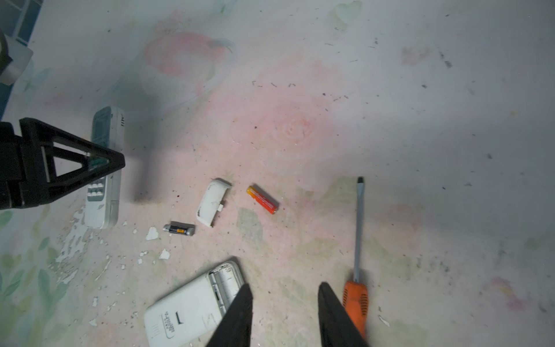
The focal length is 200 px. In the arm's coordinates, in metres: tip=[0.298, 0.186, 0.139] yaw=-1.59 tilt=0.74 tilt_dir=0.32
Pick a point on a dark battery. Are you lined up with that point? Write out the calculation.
Dark battery: at (176, 228)
Going straight down, the gripper lands at: (314, 257)
Offset right in the image: about -0.177 m
Offset up in the image: about 0.031 m
Image right, in the arm's axes = (cos(yaw), sin(yaw)) = (cos(-1.59), sin(-1.59)) = (-0.019, -1.000)
Image up, in the arm's axes = (-sin(yaw), cos(yaw)) = (1.000, -0.019)
Move = offset right * image right + offset up * image up = -0.177 * (-0.019, -1.000) + 0.031 * (1.000, -0.019) = (0.034, 0.176) m
New position = tip + move = (0.298, 0.186) + (0.034, 0.176) = (0.332, 0.362) m
Length of the move = sqrt(0.034^2 + 0.176^2) = 0.179 m
Lined up (within 0.02 m)? 0.179 >= 0.02, so no
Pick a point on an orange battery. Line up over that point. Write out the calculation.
Orange battery: at (261, 199)
Going straight down, the gripper lands at: (314, 257)
Offset right in the image: about -0.059 m
Offset up in the image: about 0.061 m
Image right, in the arm's axes = (cos(yaw), sin(yaw)) = (cos(-1.59), sin(-1.59)) = (-0.019, -1.000)
Image up, in the arm's axes = (-sin(yaw), cos(yaw)) = (1.000, -0.019)
Move = offset right * image right + offset up * image up = -0.059 * (-0.019, -1.000) + 0.061 * (1.000, -0.019) = (0.062, 0.058) m
New position = tip + move = (0.298, 0.186) + (0.062, 0.058) = (0.360, 0.244) m
Length of the move = sqrt(0.062^2 + 0.058^2) = 0.085 m
Lined up to begin with (within 0.02 m)? 0.085 >= 0.02, so no
